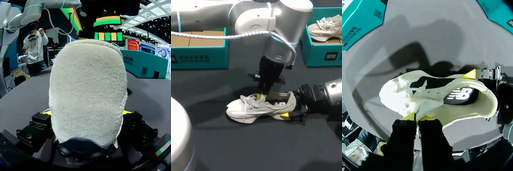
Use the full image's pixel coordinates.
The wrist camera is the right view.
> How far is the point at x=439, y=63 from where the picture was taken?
About 192 millimeters.
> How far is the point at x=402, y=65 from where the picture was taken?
About 207 millimeters.
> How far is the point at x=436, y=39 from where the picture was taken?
About 177 millimeters.
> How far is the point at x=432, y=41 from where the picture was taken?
About 179 millimeters.
